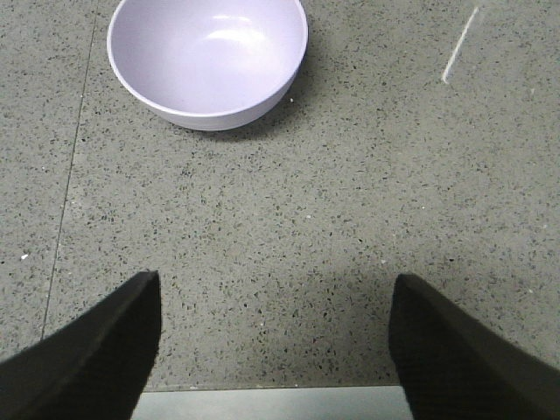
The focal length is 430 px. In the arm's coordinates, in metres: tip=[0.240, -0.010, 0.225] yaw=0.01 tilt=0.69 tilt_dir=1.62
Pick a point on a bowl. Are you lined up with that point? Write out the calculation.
Bowl: pixel (211, 65)
Where the gripper would land if lowered straight down: (281, 325)
Error right in the image ≈ -0.056 m
Error up in the image ≈ 0.196 m
Image right, in the arm's axes = (cos(yaw), sin(yaw)) = (cos(0.01), sin(0.01)) = (1.000, 0.010)
Image up, in the arm's axes = (-sin(yaw), cos(yaw)) = (-0.010, 1.000)
Move = error right × image right + error up × image up = -0.056 × (1.000, 0.010) + 0.196 × (-0.010, 1.000) = (-0.058, 0.195) m
Target = tip + move = (0.240, -0.010) + (-0.058, 0.195) = (0.182, 0.185) m
Distance to move = √((-0.058)² + 0.195²) = 0.203 m
Lined up (within 0.02 m)? 0.203 ≥ 0.02, so no
